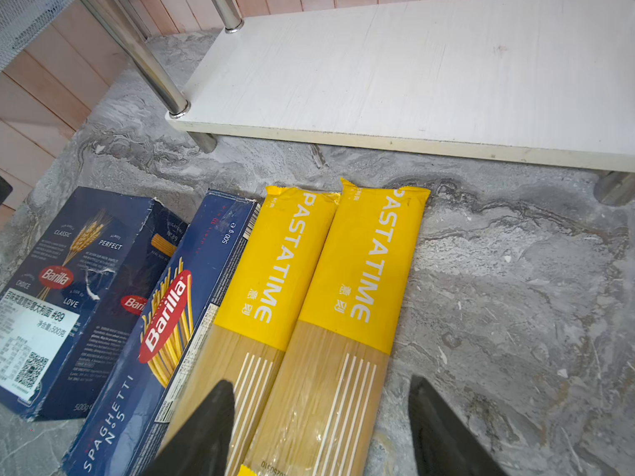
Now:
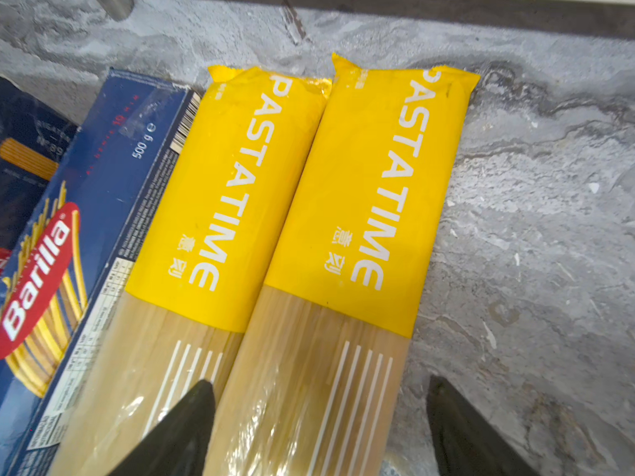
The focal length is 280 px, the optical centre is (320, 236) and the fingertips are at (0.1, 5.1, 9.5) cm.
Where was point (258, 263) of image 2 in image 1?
[295, 306]
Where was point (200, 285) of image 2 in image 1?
[260, 319]
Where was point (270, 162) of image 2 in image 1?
[303, 245]
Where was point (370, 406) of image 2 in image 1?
[361, 397]
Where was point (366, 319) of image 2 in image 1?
[360, 341]
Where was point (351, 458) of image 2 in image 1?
[348, 434]
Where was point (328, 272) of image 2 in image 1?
[337, 312]
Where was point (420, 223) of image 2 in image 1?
[393, 282]
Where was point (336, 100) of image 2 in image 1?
[342, 207]
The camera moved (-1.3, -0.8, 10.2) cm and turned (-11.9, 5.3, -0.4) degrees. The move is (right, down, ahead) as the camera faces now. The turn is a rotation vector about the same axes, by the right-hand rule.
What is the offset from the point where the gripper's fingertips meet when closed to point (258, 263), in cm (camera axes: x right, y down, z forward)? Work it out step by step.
In image 1: (295, 306)
Lens distortion: small, but non-square pixels can throw off triangulation
Depth by eye ~ 15.5 cm
Right of the camera = (x - centre x) * depth / focal length = (258 - 320) * 15.5 / 280 = -3.4 cm
Down from the camera = (y - centre y) * depth / focal length = (263 - 236) * 15.5 / 280 = 1.5 cm
Offset = (right, down, depth) - fingertips = (-3.4, 1.5, 15.5) - (0.1, 5.1, 9.5) = (-3.5, -3.6, 6.0) cm
Is that point where the fingertips would close? no
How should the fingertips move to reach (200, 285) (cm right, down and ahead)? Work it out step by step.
In image 1: (260, 319)
Lens distortion: small
Corrected for the turn = (260, 319) rotated by (11.9, -5.3, 0.4) degrees = (235, 259)
Shift in x = 235 - 200 = 35 px
Pixels from centre = 235 - 320 = -85 px
Depth = (focal length * move right - pixels from centre * move ahead) / shift = (280 * (-1.3) - (-85) * 10.2) / 35 = (-364 - (-867)) / 35 = 503 / 35 = 14.4 cm
Right of the camera ~ -6.2 cm
Down from the camera ~ 2.3 cm
Offset = (right, down, depth) - fingertips = (-6.2, 2.3, 14.4) - (0.1, 5.1, 9.5) = (-6.3, -2.8, 4.9) cm
Is that point where the fingertips would close? no
